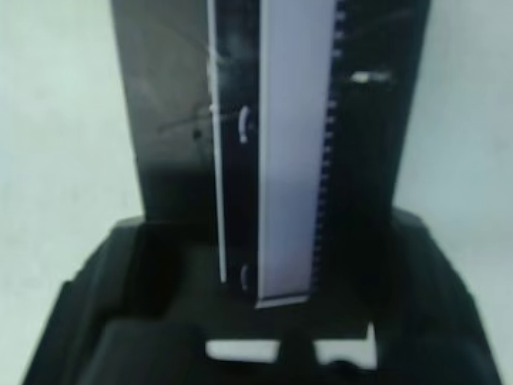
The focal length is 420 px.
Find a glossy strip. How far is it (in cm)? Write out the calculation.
Position in the image: (301, 93)
Edges: (258, 107), (328, 107)
Apparent size = 328 - 258 = 70 px
Real size ≈ 1.3 cm
Distance = focal length · real size / apparent size = 420 · 1.3 / 70 = 7.8 cm
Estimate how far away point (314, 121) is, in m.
0.080
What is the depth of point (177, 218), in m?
0.092
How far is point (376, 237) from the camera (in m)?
0.095
